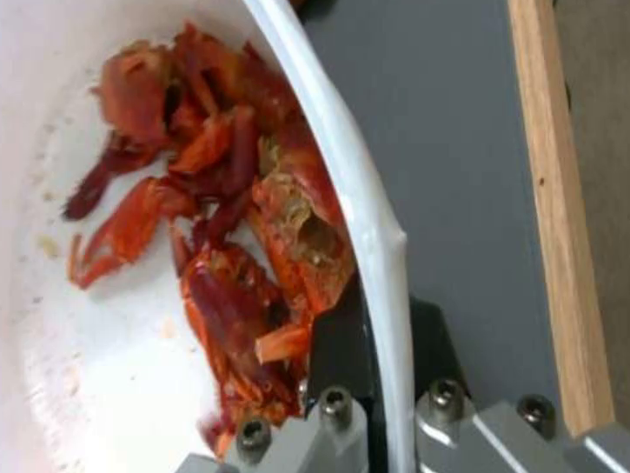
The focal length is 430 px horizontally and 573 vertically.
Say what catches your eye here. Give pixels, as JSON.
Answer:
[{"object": "shrimp", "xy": [231, 236]}]

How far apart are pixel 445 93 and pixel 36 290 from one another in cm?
23.8

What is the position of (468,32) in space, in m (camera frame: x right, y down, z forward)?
(0.093, -0.092, 0.254)

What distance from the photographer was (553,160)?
205 mm

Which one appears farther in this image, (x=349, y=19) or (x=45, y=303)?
(x=349, y=19)

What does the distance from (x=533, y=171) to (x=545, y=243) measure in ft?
0.095

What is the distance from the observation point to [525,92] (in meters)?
0.219

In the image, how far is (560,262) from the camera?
0.640ft

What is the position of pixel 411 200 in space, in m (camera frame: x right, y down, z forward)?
(0.064, -0.017, 0.274)

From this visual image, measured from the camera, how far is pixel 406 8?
0.302 m

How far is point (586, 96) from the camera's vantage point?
86.1 centimetres

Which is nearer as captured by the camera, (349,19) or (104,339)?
(104,339)

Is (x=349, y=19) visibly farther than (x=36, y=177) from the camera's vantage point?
Yes

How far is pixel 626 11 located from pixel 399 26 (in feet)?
2.625

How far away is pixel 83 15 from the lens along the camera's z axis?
0.172 meters

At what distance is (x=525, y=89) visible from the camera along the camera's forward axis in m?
0.220

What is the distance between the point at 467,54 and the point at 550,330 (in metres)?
0.131

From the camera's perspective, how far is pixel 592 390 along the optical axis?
18.1cm
